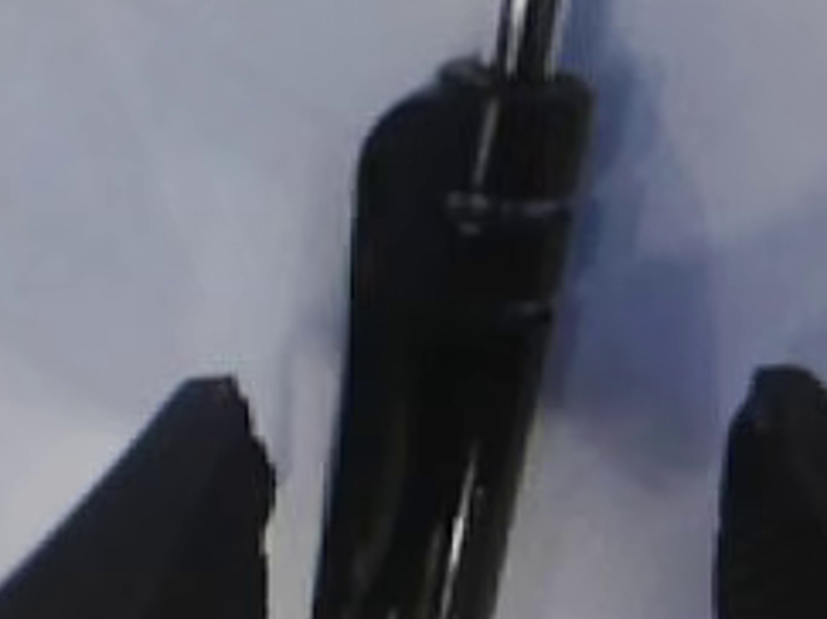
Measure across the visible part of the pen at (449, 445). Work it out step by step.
Actual size ≈ 1.4 cm
Opposite edges: (338, 425), (522, 459)
Size in pixels = √((522 - 338)² + (459 - 425)²) = 187 px
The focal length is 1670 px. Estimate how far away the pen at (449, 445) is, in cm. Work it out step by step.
Distance from the camera = focal length × actual size / size in pixels = 1670 × 1.4 / 187 = 12.5 cm
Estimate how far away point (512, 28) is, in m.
0.12
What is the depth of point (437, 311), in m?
0.12
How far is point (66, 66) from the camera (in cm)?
12.9
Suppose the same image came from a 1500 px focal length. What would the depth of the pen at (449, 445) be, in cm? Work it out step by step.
Distance from the camera = focal length × actual size / size in pixels = 1500 × 1.4 / 187 = 11.2 cm
